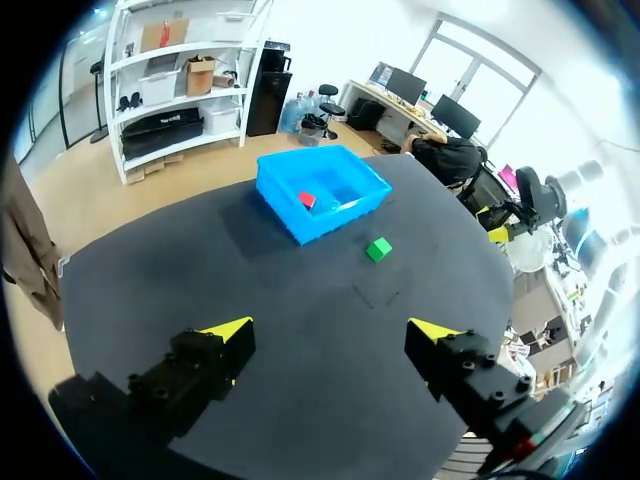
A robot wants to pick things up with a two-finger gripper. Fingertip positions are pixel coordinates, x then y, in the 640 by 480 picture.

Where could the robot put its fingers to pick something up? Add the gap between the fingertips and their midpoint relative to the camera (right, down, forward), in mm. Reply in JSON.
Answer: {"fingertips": [[371, 241], [388, 260]], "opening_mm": 50, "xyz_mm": [94, 12, 389]}

